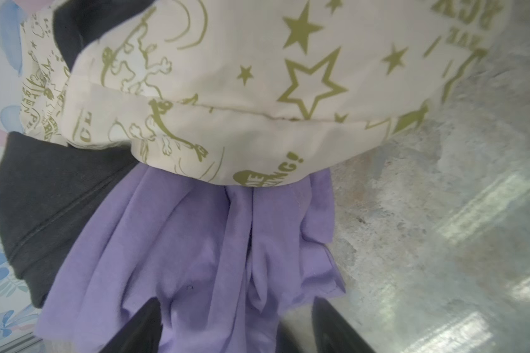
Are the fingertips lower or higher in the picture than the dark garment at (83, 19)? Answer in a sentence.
In the picture, the fingertips appear lower than the dark garment at (83, 19).
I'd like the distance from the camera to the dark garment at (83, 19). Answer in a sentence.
From the lens, the dark garment at (83, 19) is about 12.9 cm away.
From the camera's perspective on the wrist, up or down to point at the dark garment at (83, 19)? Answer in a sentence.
To line up on the dark garment at (83, 19), the camera view shows the gripper should go up.
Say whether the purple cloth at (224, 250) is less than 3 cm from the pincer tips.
no
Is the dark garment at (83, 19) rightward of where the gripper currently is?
no
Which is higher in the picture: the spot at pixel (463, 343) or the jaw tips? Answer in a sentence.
In the picture, the jaw tips appear higher than the spot at pixel (463, 343).
